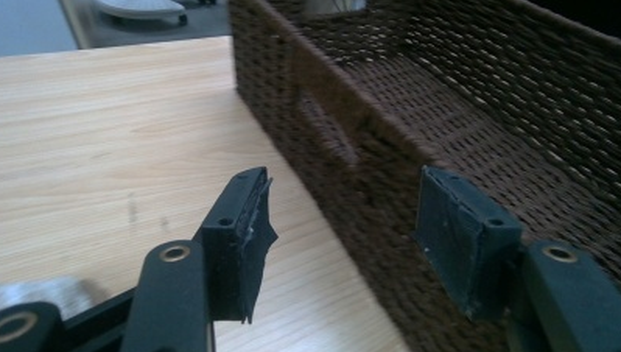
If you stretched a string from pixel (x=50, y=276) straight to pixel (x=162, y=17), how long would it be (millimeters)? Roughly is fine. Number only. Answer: 1829
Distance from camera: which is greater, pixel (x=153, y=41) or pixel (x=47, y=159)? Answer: pixel (x=153, y=41)
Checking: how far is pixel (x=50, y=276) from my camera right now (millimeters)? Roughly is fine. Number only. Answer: 209
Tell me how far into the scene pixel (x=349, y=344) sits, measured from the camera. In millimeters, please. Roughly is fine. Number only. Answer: 204
